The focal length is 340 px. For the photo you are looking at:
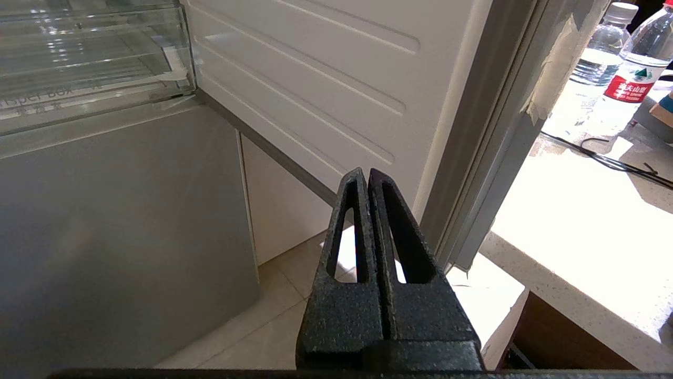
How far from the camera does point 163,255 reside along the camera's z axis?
0.786 metres

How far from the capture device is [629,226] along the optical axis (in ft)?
1.310

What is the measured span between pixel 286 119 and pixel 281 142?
4.0 cm

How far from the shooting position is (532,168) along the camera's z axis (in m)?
0.481

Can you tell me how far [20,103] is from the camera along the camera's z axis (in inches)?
21.46

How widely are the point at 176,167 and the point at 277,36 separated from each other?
1.394 feet

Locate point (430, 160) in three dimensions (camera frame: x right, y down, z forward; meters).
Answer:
(0.085, -0.027, 0.315)

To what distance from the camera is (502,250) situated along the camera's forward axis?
0.370m

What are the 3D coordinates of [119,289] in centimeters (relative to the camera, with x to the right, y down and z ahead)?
(-48.9, 22.1, 75.2)

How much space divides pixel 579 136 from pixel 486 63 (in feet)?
1.296

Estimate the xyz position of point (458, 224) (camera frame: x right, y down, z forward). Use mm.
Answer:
(122, 35, 345)

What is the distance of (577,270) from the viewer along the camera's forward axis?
33.9cm

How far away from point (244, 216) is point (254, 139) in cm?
41.3

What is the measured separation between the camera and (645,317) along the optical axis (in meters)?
0.299

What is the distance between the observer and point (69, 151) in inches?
21.70

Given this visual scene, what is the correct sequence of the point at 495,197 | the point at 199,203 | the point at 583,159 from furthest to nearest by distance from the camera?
the point at 199,203, the point at 583,159, the point at 495,197

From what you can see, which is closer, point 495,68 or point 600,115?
point 495,68

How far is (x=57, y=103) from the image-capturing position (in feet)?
1.861

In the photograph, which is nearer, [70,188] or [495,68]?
[495,68]

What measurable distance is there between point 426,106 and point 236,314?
1.036 meters

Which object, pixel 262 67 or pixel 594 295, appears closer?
pixel 594 295

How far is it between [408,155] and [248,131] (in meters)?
0.300

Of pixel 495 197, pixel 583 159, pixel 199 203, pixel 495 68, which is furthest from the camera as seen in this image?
pixel 199 203
